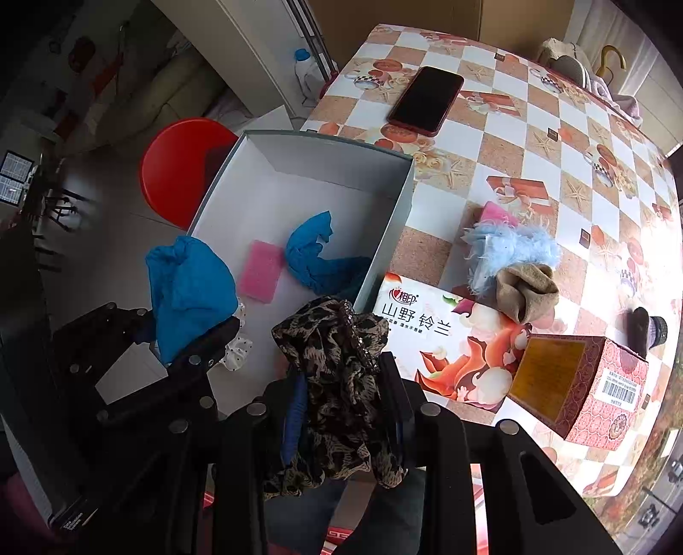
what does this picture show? a black robot gripper holds a dark patterned cloth near an open grey box, beside a table with a checkered cover and various items on it.
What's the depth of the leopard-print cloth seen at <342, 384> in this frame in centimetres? 10.6 cm, roughly.
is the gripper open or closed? closed around a patterned cloth, it seems
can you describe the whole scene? a table with a checkered, seashell-patterned cover holds a phone, a fluffy light blue item, a brown cloth and a couple of printed boxes. next to them is an open grey box with a pink item and a blue cloth inside, and black robot arms reach in from the bottom with a patterned cloth and another blue cloth. a red stool and a cluttered room are visible in the background.
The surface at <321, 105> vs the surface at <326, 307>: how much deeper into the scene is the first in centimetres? Around 22.1 cm deeper.
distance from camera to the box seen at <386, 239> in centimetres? Somewhere near 21.8 cm.
